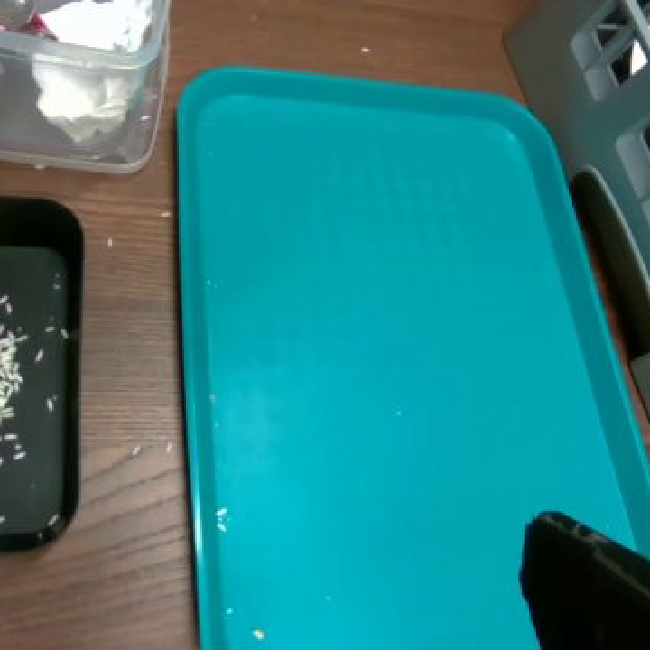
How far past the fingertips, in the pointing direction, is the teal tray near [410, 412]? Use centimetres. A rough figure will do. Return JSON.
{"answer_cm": 24}
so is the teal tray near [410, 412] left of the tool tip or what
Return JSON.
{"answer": false}
